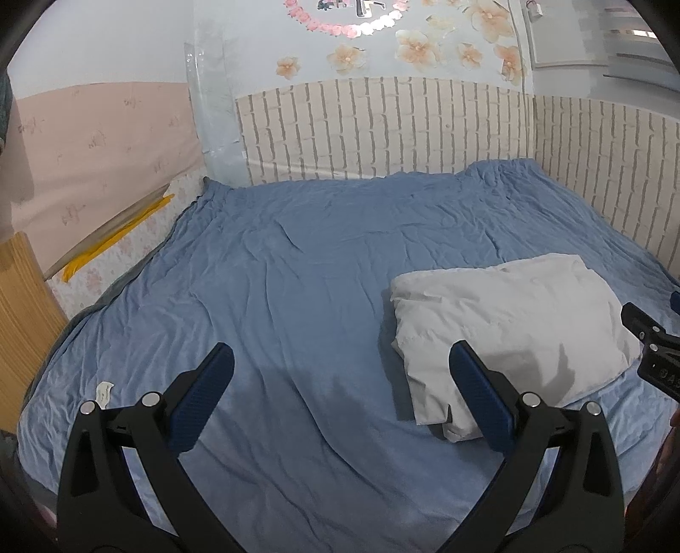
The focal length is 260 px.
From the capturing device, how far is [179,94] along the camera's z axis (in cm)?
95.2

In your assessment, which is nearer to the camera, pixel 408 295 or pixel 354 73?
pixel 408 295

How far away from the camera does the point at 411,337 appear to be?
0.348 metres

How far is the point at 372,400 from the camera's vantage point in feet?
1.215

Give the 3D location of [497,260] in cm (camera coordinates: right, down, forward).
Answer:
(41.6, -4.3, 63.4)

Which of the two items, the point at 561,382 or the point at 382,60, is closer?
the point at 561,382

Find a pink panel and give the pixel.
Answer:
(98, 162)

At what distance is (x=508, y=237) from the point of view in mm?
737

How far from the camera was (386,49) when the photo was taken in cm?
102.1

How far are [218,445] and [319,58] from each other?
1.608 m

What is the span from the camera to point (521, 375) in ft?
0.880

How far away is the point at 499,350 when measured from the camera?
0.966ft

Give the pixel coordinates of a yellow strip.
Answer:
(115, 238)

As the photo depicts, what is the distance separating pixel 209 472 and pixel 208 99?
170.8cm

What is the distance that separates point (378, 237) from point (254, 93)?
1.153 meters

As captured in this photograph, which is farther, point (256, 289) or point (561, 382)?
point (256, 289)

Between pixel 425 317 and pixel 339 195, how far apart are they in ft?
2.912

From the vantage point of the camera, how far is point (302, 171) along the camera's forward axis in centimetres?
144.2

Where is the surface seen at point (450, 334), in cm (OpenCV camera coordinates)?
(14.3, 8.0, 33.2)

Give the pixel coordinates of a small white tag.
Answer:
(104, 391)
